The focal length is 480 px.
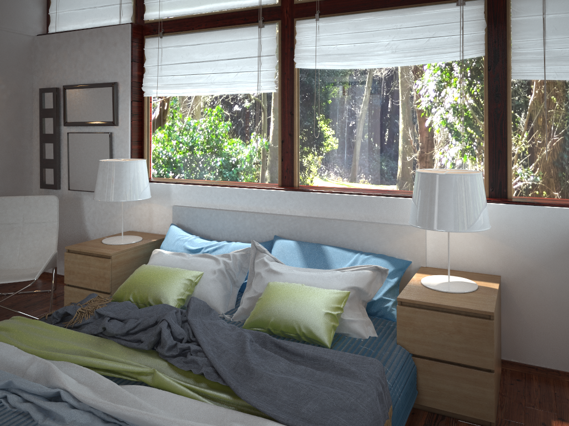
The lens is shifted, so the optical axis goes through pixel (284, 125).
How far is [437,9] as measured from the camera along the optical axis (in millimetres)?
2958

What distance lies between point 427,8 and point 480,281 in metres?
1.62

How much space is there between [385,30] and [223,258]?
176 centimetres

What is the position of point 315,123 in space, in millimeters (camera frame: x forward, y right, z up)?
(3347, 217, 8)

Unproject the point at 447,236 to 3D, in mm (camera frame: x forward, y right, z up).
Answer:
(2816, 944, -645)

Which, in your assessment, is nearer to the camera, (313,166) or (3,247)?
(313,166)

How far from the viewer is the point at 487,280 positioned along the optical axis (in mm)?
2569

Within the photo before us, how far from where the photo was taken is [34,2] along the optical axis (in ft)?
14.7

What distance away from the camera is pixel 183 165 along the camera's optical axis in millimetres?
3851

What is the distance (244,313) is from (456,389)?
3.53 feet

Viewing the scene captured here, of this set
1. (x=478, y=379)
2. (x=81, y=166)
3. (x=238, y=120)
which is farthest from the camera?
(x=81, y=166)

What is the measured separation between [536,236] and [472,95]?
86 cm

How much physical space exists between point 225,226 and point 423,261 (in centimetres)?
138

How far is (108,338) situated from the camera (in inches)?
86.0

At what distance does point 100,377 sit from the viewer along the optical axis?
1.85 m

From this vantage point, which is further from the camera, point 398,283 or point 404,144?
point 404,144

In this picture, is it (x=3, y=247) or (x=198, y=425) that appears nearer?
(x=198, y=425)

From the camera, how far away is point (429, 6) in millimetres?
2993

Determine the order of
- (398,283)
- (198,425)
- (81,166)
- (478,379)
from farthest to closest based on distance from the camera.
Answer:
(81,166) > (398,283) > (478,379) > (198,425)

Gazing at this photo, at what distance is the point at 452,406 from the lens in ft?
7.19

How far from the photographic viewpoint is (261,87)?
3.50m

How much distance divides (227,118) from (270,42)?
67 cm

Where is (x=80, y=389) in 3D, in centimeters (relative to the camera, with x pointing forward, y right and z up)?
(178, -75, -97)
